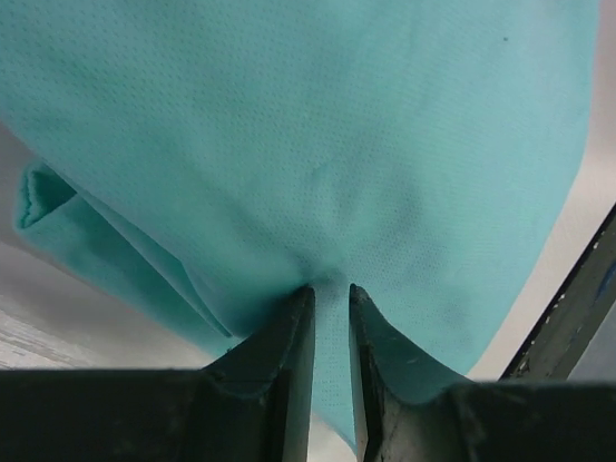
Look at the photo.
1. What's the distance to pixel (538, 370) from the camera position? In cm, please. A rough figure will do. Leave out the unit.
36
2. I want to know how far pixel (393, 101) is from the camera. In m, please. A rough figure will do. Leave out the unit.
0.15
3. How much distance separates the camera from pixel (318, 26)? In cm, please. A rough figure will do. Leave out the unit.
12
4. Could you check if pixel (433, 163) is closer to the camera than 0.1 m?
no
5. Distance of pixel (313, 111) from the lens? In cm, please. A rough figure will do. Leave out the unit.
13
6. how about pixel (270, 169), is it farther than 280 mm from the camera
no
